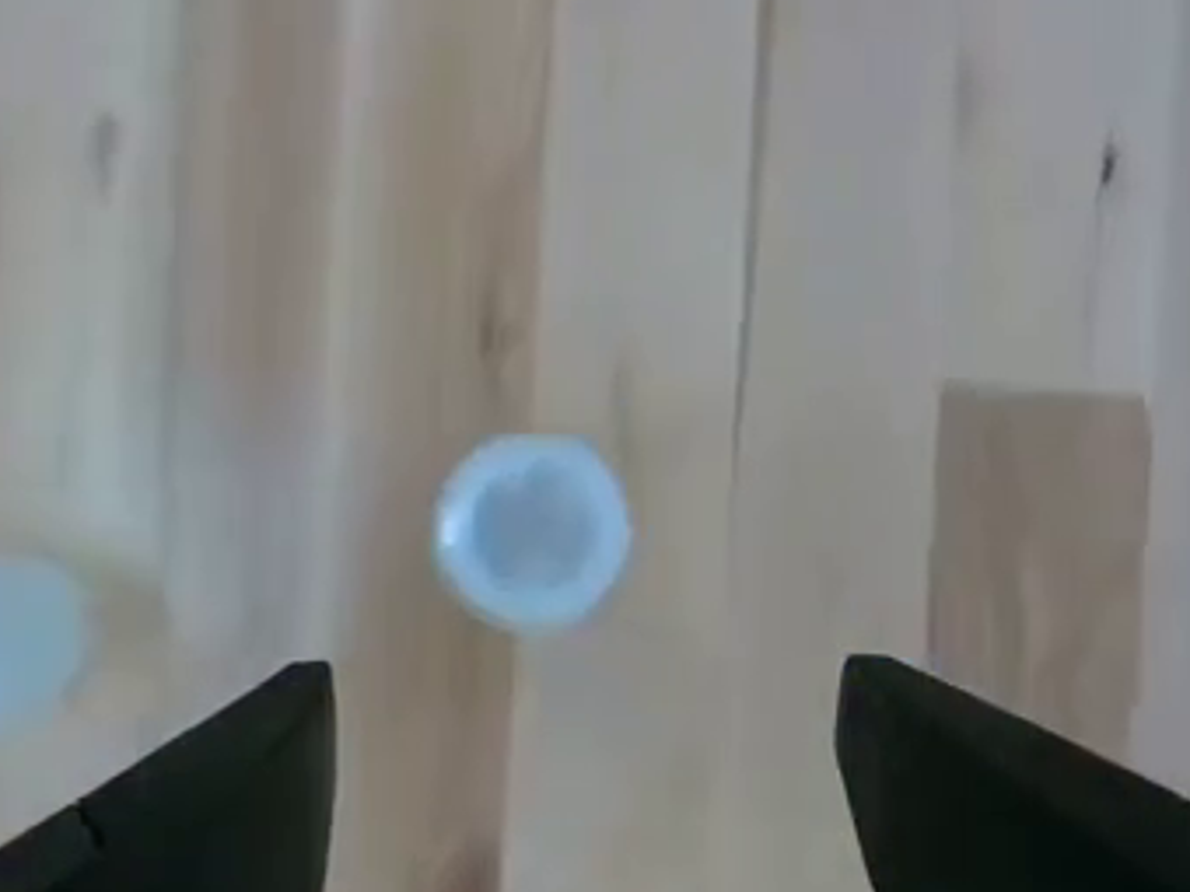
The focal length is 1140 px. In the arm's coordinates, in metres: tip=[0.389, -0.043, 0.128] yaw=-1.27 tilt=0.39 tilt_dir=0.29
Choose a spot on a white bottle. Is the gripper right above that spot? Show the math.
White bottle: at (530, 515)
Spot straight below the gripper: (530, 635)
Offset right in the image ≈ -0.002 m
Offset up in the image ≈ 0.023 m
Image right, in the arm's axes = (cos(yaw), sin(yaw)) = (cos(-1.27), sin(-1.27)) = (0.296, -0.955)
Image up, in the arm's axes = (-sin(yaw), cos(yaw)) = (0.955, 0.296)
Move = offset right × image right + offset up × image up = -0.002 × (0.296, -0.955) + 0.023 × (0.955, 0.296) = (0.021, 0.009) m
Goal = tip + move = (0.389, -0.043) + (0.021, 0.009) = (0.410, -0.034) m
Distance to move = √(0.021² + 0.009²) = 0.023 m
Lined up (within 0.02 m)? 0.023 ≥ 0.02, so no
